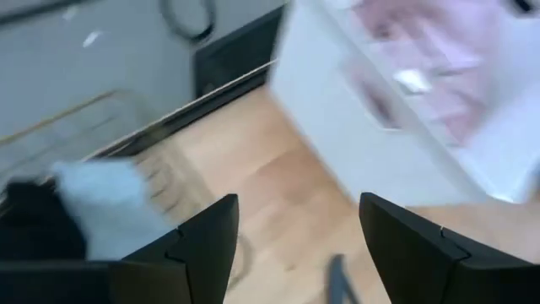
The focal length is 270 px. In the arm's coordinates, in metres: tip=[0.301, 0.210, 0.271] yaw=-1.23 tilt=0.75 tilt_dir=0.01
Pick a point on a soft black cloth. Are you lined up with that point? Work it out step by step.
Soft black cloth: at (42, 236)
Where the gripper would land, going straight down: (221, 239)
Error right in the picture ≈ -0.162 m
Error up in the picture ≈ -0.005 m
Picture right, in the arm's axes = (cos(yaw), sin(yaw)) = (cos(-1.23), sin(-1.23)) = (0.334, -0.942)
Picture up, in the arm's axes = (-sin(yaw), cos(yaw)) = (0.942, 0.334)
Move = error right * picture right + error up * picture up = -0.162 * (0.334, -0.942) + (-0.005) * (0.942, 0.334) = (-0.059, 0.151) m
New position = tip + move = (0.301, 0.210) + (-0.059, 0.151) = (0.242, 0.361) m
Length of the move = sqrt((-0.059)^2 + 0.151^2) = 0.162 m
Lined up (within 0.02 m)? 0.162 >= 0.02, so no
